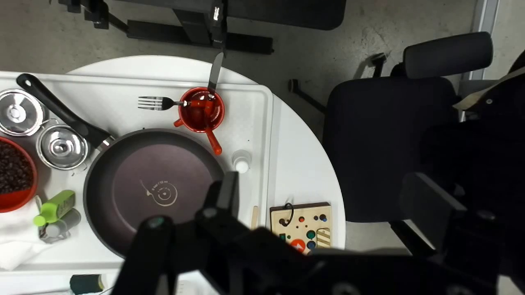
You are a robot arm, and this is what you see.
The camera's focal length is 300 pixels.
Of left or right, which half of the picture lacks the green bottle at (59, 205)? Right
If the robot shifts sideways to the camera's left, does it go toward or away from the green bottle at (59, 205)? Toward
